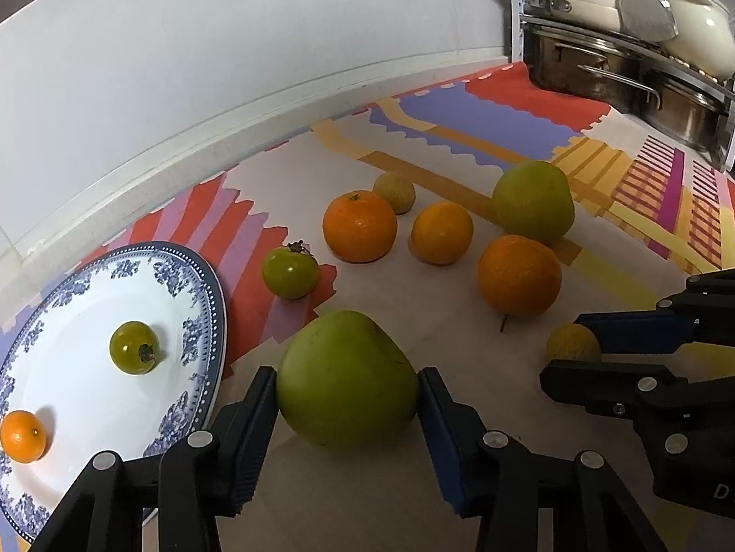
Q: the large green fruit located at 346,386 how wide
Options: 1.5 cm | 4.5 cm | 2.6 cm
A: 4.5 cm
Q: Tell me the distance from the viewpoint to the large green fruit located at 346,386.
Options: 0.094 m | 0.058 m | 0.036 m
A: 0.094 m
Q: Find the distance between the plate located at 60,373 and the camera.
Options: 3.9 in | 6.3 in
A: 6.3 in
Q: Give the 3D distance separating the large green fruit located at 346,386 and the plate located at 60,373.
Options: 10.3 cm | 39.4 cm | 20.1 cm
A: 20.1 cm
